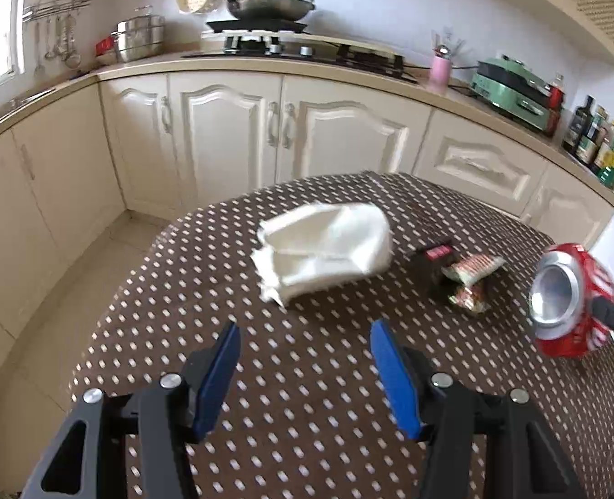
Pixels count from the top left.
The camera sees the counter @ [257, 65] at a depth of 25.1 inches.
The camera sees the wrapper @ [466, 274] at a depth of 7.7 inches.
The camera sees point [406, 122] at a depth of 25.8 inches.
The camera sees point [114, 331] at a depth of 6.2 inches.
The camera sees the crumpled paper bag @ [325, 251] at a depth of 7.3 inches.
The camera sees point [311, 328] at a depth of 7.2 inches.
